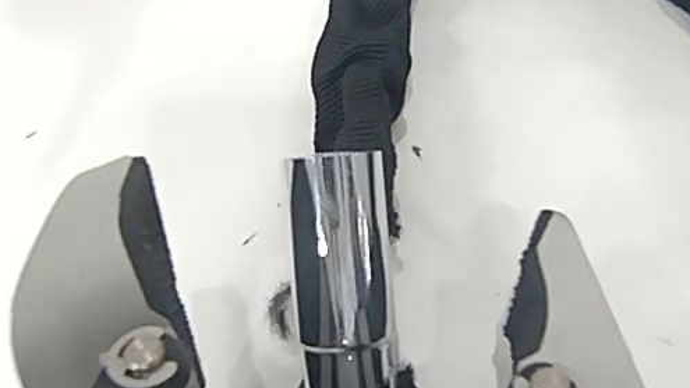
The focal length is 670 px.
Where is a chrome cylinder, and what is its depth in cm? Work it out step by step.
Pixel: (336, 189)
Endpoints: (293, 294), (389, 289)
Size in the image = √((389 − 293)² + (294 − 289)²) = 96 px
Real size ≈ 1.7 cm
Depth = focal length × real size ÷ size in the image = 670 × 1.7 ÷ 96 = 11.9 cm
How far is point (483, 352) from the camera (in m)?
0.140
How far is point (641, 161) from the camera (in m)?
0.153
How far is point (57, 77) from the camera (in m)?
0.195
